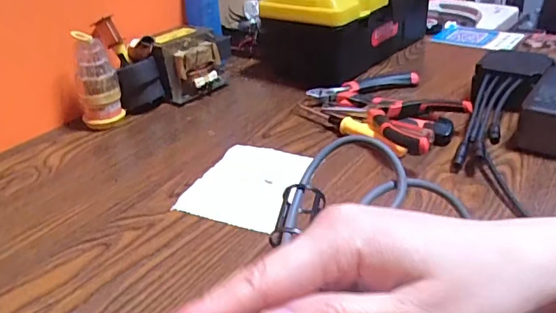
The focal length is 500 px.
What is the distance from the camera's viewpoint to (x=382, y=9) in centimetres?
65.9

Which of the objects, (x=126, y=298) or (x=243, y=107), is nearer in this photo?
(x=126, y=298)

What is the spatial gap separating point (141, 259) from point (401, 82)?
1.331 feet

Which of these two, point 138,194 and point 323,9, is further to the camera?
point 323,9

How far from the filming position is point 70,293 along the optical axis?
37.8 cm

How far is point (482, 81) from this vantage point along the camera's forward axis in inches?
22.09

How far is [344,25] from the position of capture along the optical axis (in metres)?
0.621

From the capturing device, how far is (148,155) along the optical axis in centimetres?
55.0

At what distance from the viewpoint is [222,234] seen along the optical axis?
43.2 cm

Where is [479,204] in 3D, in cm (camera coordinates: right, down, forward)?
(17.8, 4.2, 44.8)

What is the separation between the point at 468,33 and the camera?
791mm

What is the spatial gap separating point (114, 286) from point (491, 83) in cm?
44.0

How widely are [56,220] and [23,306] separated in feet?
0.346

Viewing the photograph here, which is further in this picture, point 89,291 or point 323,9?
point 323,9

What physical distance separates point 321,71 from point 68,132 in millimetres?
369

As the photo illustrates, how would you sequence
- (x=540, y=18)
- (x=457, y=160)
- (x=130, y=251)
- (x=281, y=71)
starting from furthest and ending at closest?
(x=540, y=18), (x=281, y=71), (x=457, y=160), (x=130, y=251)

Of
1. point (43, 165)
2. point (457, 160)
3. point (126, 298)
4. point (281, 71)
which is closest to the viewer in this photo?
point (126, 298)

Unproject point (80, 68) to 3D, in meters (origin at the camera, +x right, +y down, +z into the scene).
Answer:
(-0.239, -0.107, 0.596)

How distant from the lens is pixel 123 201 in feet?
1.582

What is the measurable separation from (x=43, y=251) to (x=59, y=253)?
0.016m

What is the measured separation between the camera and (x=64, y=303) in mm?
369

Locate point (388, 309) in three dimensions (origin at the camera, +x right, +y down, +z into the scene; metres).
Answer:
(0.037, 0.051, 0.167)

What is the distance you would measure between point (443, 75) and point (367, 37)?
4.52 inches
